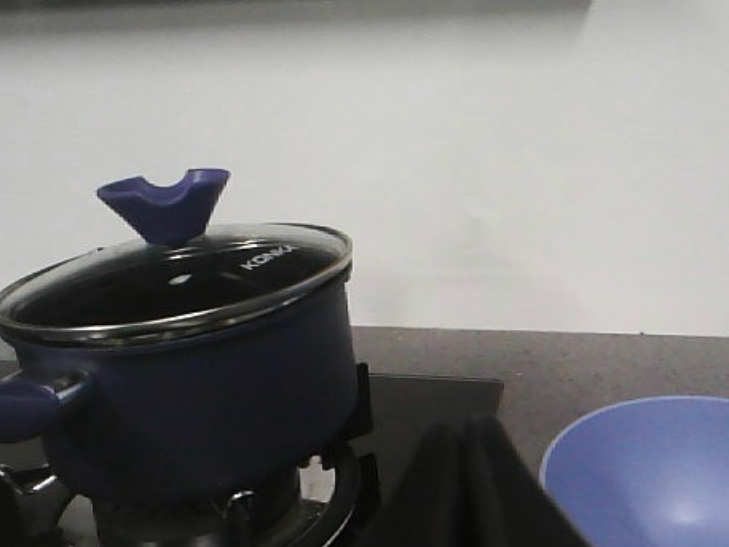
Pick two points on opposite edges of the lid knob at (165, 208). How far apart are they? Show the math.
Real span: about 3.0 cm
Opposite edges: (163, 187), (171, 246)
Span in the image = sqrt((171 - 163)^2 + (246 - 187)^2) = 60 px
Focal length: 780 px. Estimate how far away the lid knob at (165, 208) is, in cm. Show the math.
Depth = focal length * real span / span in the image = 780 * 3.0 / 60 = 39.0 cm
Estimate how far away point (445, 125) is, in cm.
63.0
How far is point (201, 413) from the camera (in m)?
0.344
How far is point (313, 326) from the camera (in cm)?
37.3
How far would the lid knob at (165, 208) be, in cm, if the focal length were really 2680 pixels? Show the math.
Depth = focal length * real span / span in the image = 2680 * 3.0 / 60 = 134.0 cm
